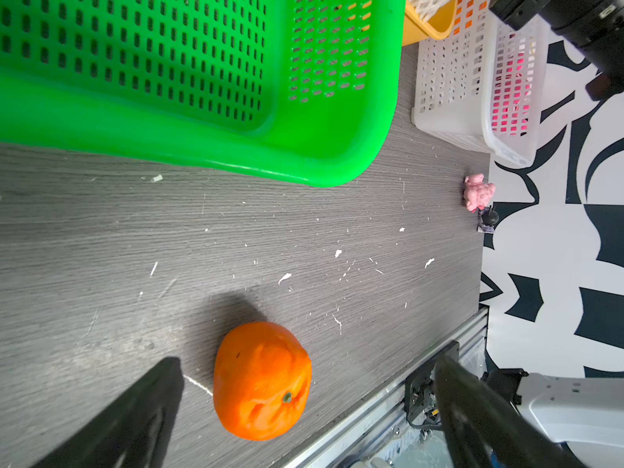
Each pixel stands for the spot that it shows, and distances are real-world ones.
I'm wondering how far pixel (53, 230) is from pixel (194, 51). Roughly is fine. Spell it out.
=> Five inches.
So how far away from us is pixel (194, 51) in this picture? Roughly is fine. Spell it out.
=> Seven inches.
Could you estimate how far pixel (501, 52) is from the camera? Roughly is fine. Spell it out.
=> Eighteen inches.
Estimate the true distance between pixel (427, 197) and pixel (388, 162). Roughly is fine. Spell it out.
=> Five inches.
